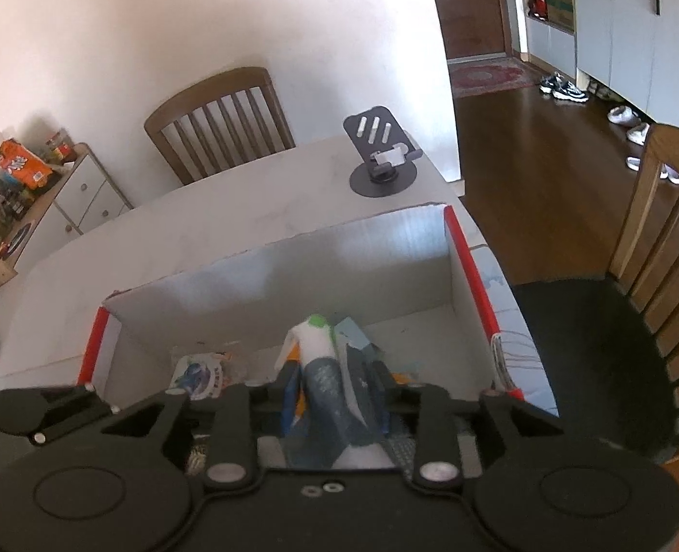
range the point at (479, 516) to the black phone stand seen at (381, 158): 14.1 in
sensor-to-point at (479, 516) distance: 1.7 in
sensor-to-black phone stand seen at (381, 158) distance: 14.3 in
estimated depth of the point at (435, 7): 33.8 in
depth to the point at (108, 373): 9.1 in
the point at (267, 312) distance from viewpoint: 10.8 in
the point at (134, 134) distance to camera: 41.6 in
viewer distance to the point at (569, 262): 43.6 in
